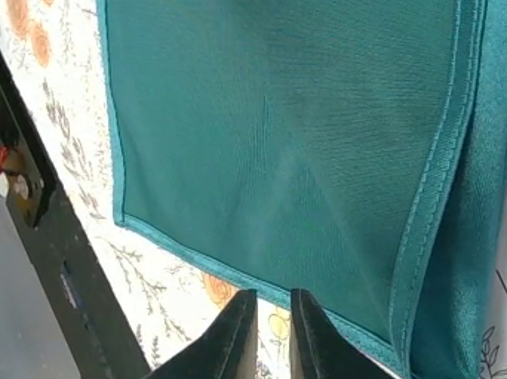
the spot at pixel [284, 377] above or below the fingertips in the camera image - below
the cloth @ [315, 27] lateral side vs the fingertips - right
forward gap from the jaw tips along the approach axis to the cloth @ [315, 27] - 4 in
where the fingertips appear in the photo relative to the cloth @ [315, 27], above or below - below
